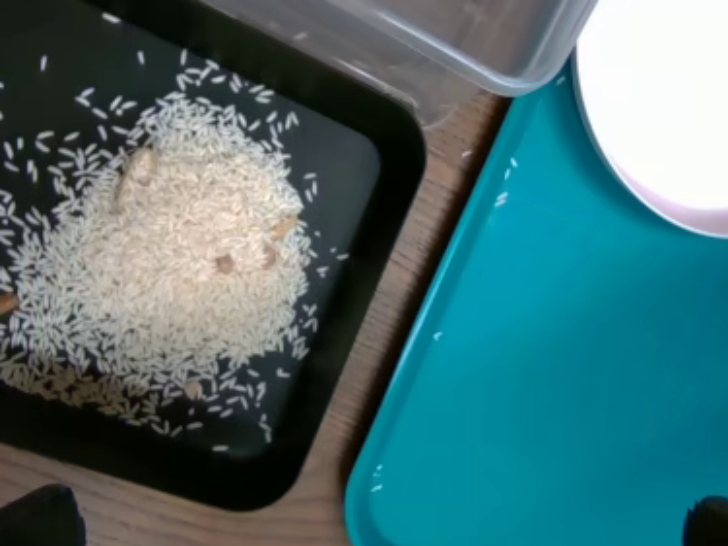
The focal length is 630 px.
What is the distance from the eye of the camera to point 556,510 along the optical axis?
1.104ft

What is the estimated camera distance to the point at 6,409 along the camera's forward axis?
27.8 cm

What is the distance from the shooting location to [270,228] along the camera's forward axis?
29.7 cm

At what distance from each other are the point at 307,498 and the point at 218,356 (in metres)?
0.085

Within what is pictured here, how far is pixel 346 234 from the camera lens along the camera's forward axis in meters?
0.305

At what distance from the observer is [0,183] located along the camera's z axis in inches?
10.77

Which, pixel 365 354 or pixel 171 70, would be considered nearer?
pixel 171 70

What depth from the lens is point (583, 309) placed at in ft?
1.094

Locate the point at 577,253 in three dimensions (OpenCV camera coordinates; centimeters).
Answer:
(11.4, -1.0, 33.1)

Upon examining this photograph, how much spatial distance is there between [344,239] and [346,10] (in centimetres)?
12.1

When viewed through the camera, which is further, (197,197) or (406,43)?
(197,197)

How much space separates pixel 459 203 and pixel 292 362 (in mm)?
114

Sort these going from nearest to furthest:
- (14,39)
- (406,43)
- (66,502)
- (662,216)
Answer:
(66,502), (406,43), (14,39), (662,216)

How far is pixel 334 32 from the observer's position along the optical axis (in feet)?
0.795

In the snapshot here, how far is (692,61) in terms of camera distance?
33.7cm

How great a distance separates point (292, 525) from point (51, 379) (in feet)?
0.434

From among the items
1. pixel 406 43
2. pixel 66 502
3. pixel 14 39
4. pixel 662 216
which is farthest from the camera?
pixel 662 216

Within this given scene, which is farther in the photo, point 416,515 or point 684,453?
point 684,453

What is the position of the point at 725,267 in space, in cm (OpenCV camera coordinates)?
(20.6, -0.3, 35.0)

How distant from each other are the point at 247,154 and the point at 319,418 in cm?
12.7

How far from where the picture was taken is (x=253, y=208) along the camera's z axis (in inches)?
11.61

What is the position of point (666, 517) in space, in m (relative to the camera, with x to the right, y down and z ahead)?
(0.175, 0.141, 0.351)

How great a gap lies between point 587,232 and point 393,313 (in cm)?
11.3
